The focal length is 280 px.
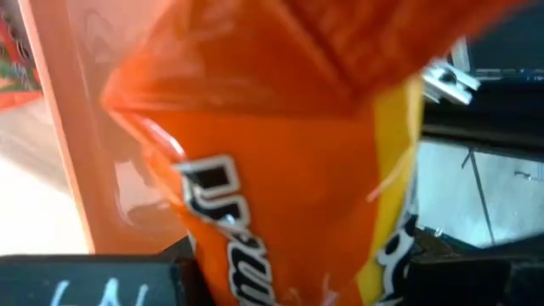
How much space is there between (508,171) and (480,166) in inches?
33.16

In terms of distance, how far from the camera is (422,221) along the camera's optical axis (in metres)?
2.091

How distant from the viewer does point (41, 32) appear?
99mm

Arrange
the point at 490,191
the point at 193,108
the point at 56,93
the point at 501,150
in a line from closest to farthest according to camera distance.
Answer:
1. the point at 193,108
2. the point at 56,93
3. the point at 501,150
4. the point at 490,191

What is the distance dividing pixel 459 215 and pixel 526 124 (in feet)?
9.398

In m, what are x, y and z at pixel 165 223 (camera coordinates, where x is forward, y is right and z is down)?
(0.140, -0.055, 0.034)

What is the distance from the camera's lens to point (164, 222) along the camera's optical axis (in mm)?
139

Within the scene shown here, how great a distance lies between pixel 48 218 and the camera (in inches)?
5.78

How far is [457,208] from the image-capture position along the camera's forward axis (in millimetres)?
2435

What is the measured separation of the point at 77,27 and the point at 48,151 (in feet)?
0.233

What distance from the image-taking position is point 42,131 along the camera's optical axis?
13.7 cm

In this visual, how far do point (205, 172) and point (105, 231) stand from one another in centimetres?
9.6

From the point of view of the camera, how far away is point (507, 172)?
3.023 meters

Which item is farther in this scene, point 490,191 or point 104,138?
point 490,191

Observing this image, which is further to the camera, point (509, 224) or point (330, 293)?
point (509, 224)

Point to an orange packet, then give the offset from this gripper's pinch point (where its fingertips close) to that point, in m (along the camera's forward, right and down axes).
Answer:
(280, 170), offset (-0.057, -0.009, -0.016)

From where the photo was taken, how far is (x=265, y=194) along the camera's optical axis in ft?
0.174

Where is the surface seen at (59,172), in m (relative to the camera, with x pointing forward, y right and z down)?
(0.146, -0.115, 0.009)
